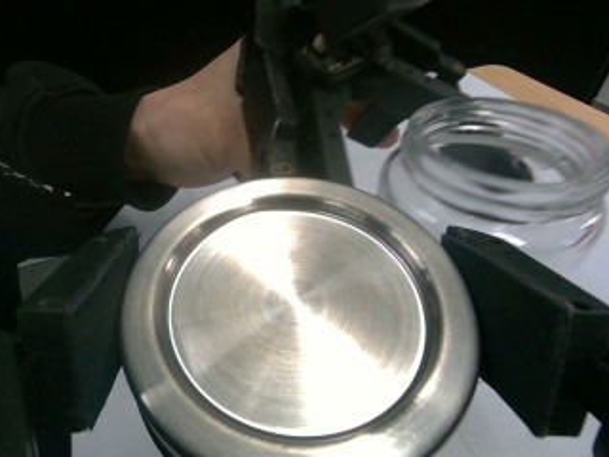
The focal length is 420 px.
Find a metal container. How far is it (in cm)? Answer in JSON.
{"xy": [299, 332], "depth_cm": 7.3}
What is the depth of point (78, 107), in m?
0.24
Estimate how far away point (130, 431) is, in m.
0.23
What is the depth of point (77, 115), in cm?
23.6
